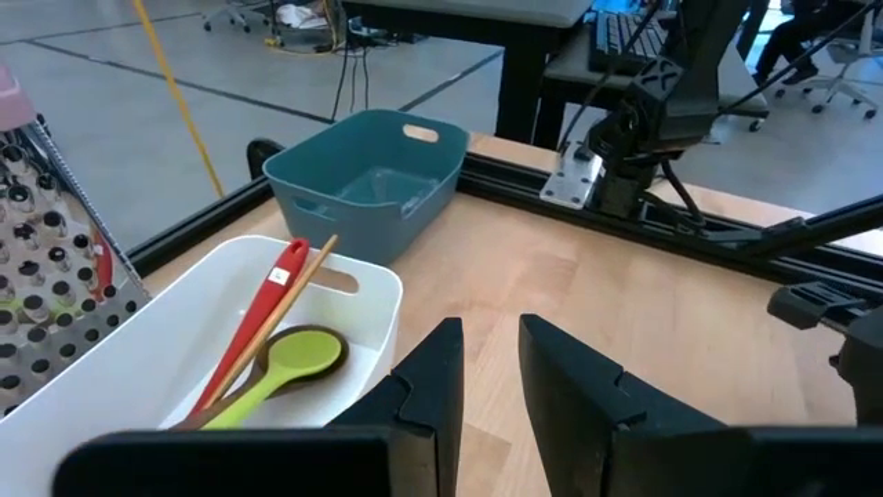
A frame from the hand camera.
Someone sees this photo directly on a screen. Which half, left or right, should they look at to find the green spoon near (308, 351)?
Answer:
left
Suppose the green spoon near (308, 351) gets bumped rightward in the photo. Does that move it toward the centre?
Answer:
yes
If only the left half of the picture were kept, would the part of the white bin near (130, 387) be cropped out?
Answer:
no
